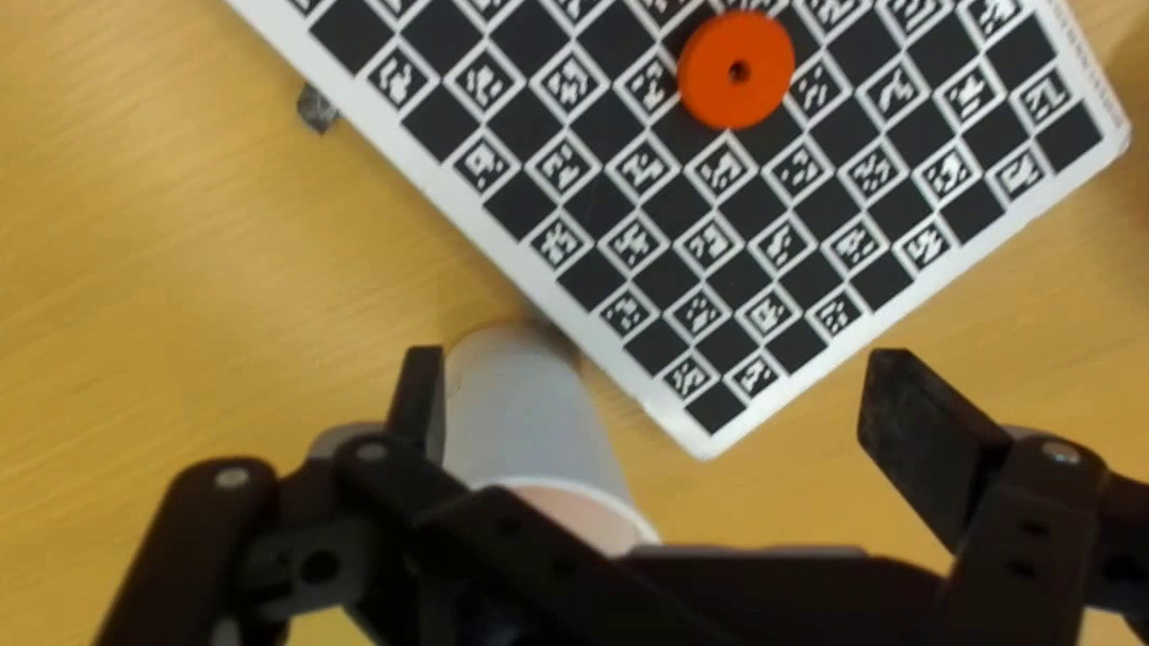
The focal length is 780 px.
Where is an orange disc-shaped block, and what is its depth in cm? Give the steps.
Pixel: (735, 67)
Opposite edges: (736, 12), (736, 128)
Apparent size = 128 − 12 = 116 px
Real size ≈ 3.7 cm
Depth = focal length × real size ÷ apparent size = 780 × 3.7 ÷ 116 = 24.9 cm
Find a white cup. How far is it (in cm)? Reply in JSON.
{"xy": [527, 445], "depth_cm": 23.2}
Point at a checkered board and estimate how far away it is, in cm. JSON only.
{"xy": [721, 253], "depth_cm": 29.0}
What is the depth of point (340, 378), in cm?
32.9
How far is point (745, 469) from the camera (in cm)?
36.0
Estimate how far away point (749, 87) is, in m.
0.253
